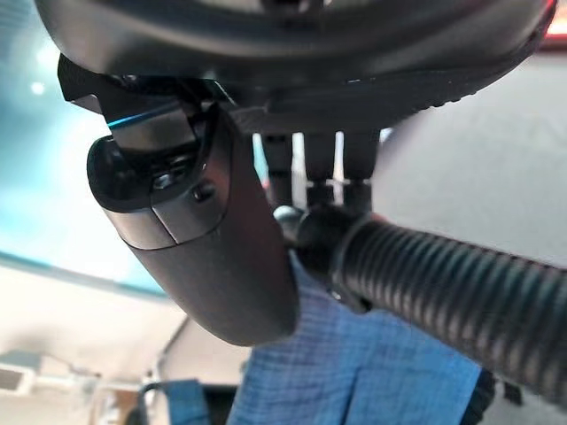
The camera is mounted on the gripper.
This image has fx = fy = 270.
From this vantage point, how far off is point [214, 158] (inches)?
About 2.5 in from the camera.

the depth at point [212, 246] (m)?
Around 0.069 m.

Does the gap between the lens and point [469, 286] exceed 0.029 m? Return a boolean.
true

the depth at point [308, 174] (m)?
Close to 0.153 m.

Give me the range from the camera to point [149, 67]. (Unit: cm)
Its depth is about 5.3 cm.

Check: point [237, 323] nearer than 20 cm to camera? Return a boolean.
true

